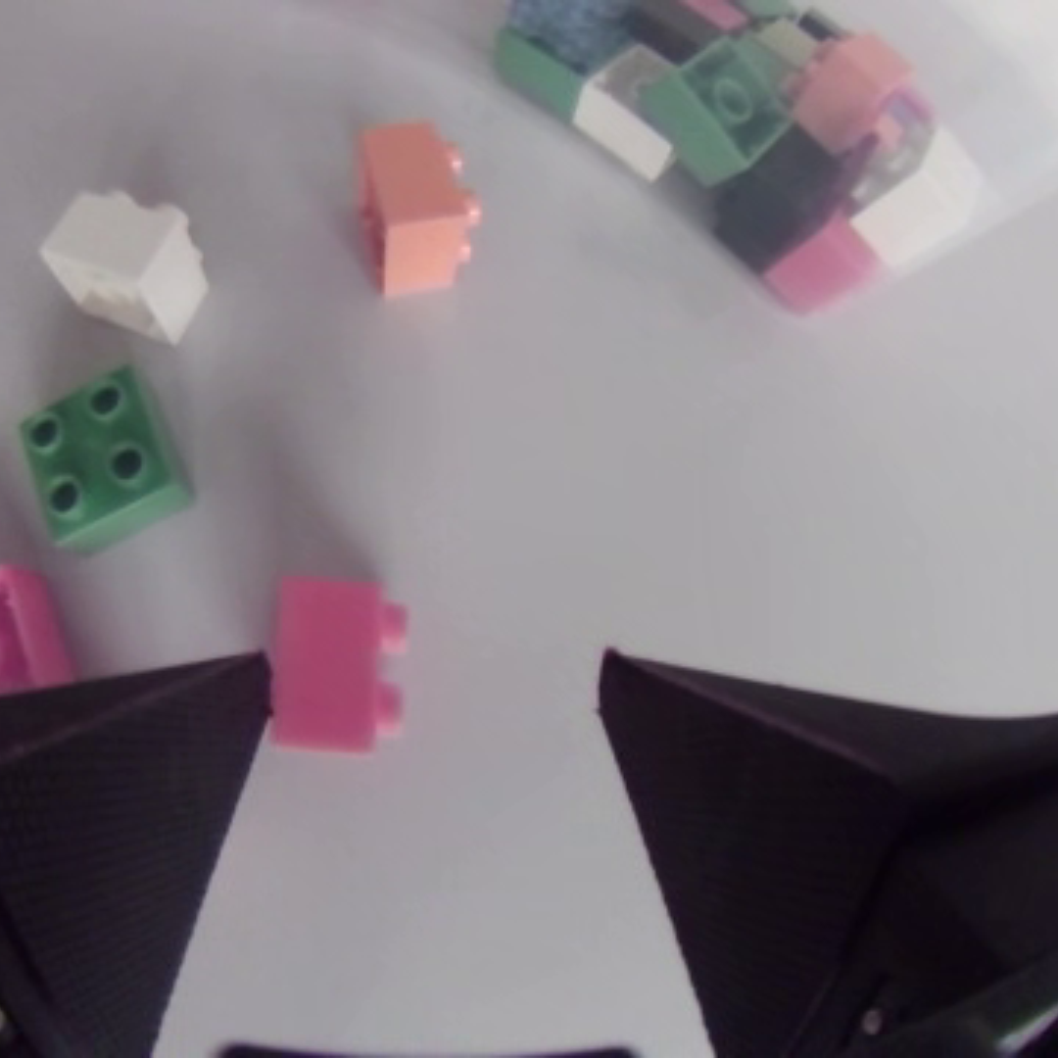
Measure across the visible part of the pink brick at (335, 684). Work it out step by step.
Actual span: about 3.1 cm
Opposite edges: (331, 752), (343, 579)
Apparent span = sqrt((343 - 331)^2 + (752 - 579)^2) = 173 px
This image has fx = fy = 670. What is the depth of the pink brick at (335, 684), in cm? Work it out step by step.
Distance from the camera = focal length * actual span / apparent span = 670 * 3.1 / 173 = 12.0 cm
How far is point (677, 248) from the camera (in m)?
0.179
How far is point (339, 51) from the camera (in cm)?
18.6
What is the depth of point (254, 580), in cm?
14.7
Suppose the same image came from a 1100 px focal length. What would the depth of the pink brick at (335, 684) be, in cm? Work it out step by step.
Distance from the camera = focal length * actual span / apparent span = 1100 * 3.1 / 173 = 19.7 cm
